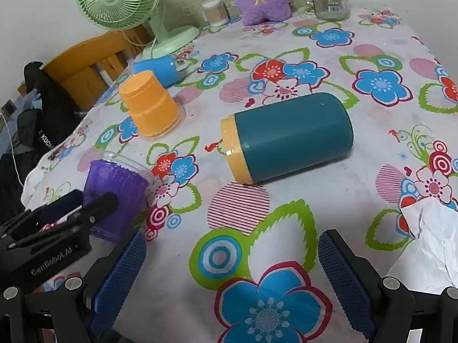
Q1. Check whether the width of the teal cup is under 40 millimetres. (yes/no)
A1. No

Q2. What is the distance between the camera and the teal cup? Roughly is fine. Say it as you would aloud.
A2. One hundred eighty-eight millimetres

